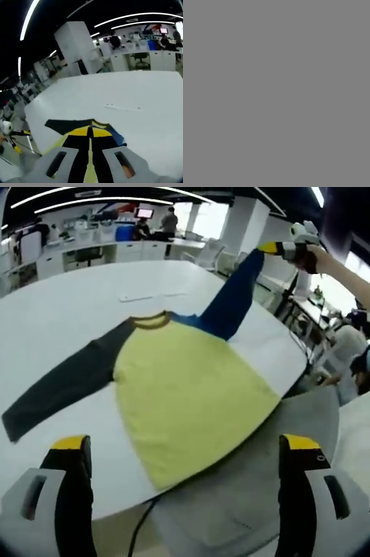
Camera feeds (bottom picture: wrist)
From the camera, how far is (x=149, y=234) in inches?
75.26

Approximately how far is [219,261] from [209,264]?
104.9cm

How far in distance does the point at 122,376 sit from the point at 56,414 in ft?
0.552

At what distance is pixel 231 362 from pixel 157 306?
33.1 centimetres

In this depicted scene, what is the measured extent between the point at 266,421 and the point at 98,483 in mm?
385

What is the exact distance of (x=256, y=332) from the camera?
0.600 metres

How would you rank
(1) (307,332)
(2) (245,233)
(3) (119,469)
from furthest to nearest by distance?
(2) (245,233) → (1) (307,332) → (3) (119,469)

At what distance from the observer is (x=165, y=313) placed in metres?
0.518

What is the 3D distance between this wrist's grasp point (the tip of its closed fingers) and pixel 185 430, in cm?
18.0

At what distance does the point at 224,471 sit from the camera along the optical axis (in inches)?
10.46

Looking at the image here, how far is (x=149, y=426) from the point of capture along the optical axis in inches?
11.18

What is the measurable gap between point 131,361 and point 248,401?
294 millimetres

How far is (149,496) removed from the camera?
0.674 ft

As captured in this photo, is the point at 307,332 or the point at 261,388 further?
the point at 307,332

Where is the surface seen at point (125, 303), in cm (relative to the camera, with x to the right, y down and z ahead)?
(-22.0, -25.3, 53.6)

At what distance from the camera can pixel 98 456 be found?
0.742ft

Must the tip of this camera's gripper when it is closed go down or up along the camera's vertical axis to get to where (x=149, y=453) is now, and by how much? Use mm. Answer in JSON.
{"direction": "down", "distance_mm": 94}

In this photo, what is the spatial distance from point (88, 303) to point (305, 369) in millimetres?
889

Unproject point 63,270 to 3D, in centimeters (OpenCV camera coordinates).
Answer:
(-166.3, -137.4, 143.8)

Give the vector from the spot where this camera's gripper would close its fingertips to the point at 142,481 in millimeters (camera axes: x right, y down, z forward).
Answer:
(-67, 133, 95)

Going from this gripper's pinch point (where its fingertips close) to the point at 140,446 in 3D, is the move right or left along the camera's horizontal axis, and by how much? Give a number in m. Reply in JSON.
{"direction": "left", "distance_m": 0.074}

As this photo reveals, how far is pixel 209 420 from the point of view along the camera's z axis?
31.9cm

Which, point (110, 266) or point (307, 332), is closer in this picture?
point (110, 266)

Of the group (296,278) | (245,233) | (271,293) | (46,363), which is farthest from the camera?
(245,233)

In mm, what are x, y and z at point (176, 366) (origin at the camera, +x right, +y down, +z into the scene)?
(-19, -14, 390)

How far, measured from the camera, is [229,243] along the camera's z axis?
326.4 cm

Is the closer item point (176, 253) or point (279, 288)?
point (279, 288)
